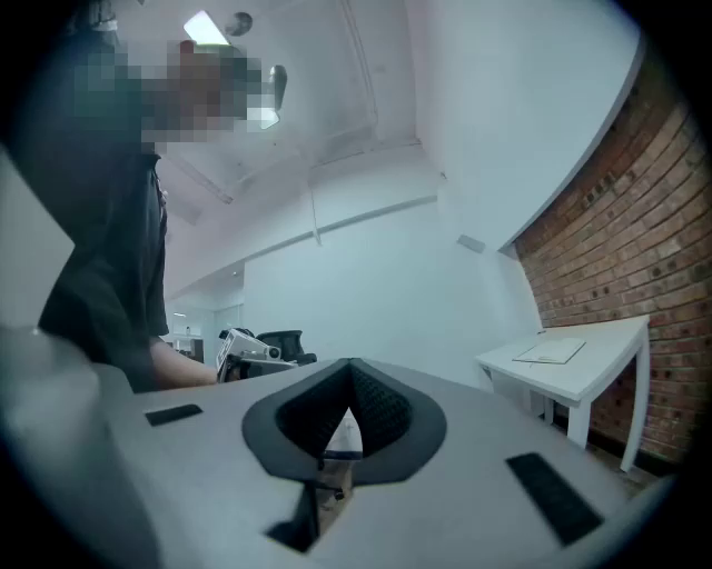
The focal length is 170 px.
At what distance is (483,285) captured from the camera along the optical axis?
3.800 ft

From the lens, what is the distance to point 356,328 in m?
1.333

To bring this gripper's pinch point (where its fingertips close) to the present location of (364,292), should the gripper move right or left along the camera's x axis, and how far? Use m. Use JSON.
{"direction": "right", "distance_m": 0.102}

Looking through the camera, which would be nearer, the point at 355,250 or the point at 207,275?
the point at 355,250

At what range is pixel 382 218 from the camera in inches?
61.95

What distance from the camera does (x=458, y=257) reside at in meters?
1.278

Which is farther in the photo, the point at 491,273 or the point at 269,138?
the point at 269,138

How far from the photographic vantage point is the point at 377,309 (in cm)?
133.6

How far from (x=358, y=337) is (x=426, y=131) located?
222.7 centimetres

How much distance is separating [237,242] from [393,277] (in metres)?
2.087

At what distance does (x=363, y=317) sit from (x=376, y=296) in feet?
0.671

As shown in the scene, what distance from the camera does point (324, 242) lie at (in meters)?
1.665

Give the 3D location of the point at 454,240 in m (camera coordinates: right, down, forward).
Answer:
(0.889, -0.340, 1.328)

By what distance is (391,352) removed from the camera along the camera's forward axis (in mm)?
1208

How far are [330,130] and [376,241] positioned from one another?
1.617 m

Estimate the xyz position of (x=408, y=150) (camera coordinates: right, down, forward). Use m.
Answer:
(0.679, -1.568, 1.701)

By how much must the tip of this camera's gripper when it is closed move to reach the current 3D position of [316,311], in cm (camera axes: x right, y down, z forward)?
(-31.9, 23.7, 136.3)

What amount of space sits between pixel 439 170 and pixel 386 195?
0.680 m

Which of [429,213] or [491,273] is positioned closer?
[491,273]

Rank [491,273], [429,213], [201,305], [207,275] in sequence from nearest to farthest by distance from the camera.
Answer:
[491,273], [429,213], [207,275], [201,305]

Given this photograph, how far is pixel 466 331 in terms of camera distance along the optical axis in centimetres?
110.0

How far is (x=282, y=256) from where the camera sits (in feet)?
5.794

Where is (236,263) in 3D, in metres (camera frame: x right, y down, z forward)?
(-1.537, -0.203, 1.962)

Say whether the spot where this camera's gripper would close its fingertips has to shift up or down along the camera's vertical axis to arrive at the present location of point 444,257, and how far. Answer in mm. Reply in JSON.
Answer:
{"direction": "up", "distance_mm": 240}

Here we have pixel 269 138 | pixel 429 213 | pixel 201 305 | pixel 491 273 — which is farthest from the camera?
pixel 201 305

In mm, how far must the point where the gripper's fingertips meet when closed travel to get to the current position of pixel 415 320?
1255

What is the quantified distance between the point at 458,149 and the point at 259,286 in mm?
2340
